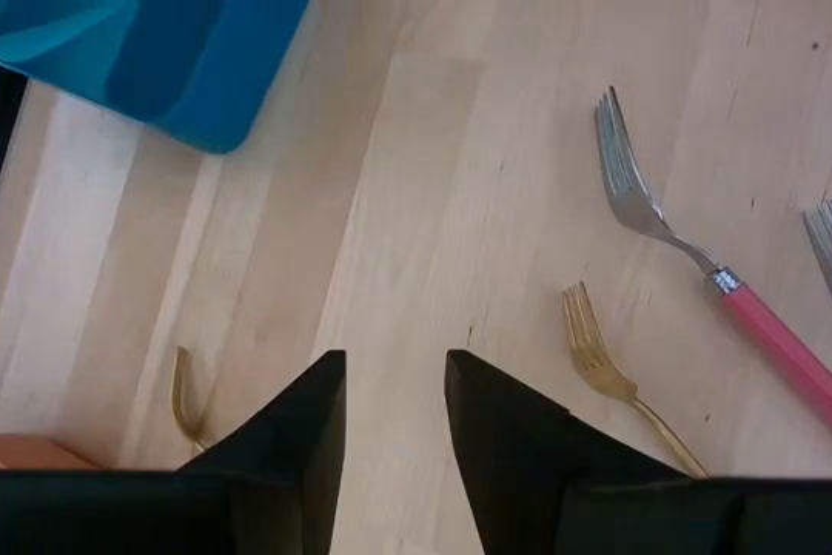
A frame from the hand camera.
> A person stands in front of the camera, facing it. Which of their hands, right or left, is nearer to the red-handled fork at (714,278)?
Left
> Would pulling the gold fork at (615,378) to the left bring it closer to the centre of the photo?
Yes
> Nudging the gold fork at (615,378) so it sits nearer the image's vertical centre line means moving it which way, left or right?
Left
